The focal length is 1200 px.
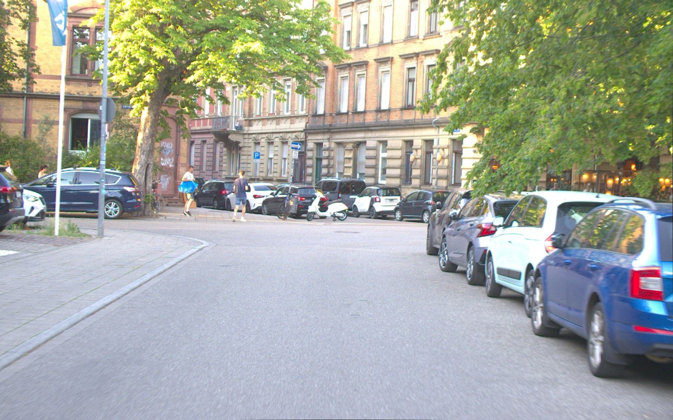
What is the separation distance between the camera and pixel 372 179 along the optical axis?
65.3m

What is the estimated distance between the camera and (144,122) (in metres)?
51.9

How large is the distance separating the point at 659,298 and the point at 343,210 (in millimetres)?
39490

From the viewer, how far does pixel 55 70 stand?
5143cm

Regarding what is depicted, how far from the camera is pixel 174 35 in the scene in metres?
41.6

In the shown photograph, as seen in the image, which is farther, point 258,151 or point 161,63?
point 258,151

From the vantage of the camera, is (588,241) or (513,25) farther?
(513,25)

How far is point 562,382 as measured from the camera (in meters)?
9.82

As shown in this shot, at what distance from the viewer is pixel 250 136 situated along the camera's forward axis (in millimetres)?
79696

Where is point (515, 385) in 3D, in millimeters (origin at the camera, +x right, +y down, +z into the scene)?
(1428, 1408, 9468)

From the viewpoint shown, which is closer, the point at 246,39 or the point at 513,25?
the point at 513,25

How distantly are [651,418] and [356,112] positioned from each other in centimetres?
5869

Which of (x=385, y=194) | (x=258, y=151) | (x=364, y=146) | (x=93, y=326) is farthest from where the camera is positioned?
(x=258, y=151)

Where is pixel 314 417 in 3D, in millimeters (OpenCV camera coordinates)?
(-132, 1410, 8057)

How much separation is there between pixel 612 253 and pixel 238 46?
1200 inches

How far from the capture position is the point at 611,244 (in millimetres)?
10411

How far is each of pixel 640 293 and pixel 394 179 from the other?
174 ft

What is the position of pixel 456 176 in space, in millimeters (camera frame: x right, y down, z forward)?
(5773, -1365, 56818)

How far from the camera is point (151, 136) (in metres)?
42.1

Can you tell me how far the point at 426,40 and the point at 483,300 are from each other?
4435 cm

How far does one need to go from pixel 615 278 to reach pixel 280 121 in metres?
67.2

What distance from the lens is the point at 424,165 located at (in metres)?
59.8

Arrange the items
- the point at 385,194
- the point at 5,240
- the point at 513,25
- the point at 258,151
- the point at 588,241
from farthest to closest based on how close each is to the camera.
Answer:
the point at 258,151 > the point at 385,194 > the point at 5,240 > the point at 513,25 > the point at 588,241
